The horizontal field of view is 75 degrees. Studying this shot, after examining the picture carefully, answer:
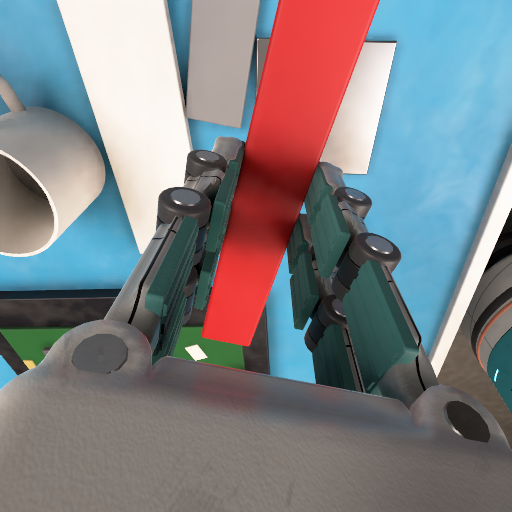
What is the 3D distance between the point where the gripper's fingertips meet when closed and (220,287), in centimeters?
6.0

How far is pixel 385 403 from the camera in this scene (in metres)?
0.060

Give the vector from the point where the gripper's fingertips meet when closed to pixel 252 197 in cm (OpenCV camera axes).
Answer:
(-0.6, -1.0, 0.6)

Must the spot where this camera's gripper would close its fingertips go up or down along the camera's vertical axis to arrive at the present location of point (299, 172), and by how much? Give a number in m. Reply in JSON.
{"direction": "up", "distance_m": 0.019}

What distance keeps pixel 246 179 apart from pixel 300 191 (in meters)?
0.025

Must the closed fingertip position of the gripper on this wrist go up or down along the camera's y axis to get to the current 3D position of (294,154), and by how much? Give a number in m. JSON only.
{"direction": "up", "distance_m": 0.026}

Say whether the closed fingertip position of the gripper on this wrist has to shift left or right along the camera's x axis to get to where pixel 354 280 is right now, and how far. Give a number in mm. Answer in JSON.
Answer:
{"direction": "right", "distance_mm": 25}

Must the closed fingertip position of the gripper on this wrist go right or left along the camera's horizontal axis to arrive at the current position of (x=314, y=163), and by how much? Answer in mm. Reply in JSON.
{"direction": "right", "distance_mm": 21}

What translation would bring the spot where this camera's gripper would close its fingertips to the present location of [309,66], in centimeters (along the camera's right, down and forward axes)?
(1.5, -5.2, -2.6)

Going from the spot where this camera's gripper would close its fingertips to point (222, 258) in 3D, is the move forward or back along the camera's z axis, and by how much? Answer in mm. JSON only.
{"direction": "forward", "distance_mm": 28}

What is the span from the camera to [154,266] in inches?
2.76

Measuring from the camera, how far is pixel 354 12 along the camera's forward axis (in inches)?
4.40

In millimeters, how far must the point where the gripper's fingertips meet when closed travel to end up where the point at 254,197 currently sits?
13

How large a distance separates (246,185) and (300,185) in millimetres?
25

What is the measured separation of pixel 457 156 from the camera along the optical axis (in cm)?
31.1

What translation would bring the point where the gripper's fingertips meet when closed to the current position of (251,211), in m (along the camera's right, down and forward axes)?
(-0.007, -0.004, 0.011)

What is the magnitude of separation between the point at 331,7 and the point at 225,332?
0.565 feet

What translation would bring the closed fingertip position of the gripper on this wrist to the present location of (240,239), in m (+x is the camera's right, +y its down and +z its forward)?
(-0.013, 0.009, 0.021)

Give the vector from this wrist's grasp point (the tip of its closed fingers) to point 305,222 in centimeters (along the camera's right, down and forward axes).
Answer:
(1.9, 0.1, 1.2)

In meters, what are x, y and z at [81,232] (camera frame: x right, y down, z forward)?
(-0.200, -0.027, 0.378)
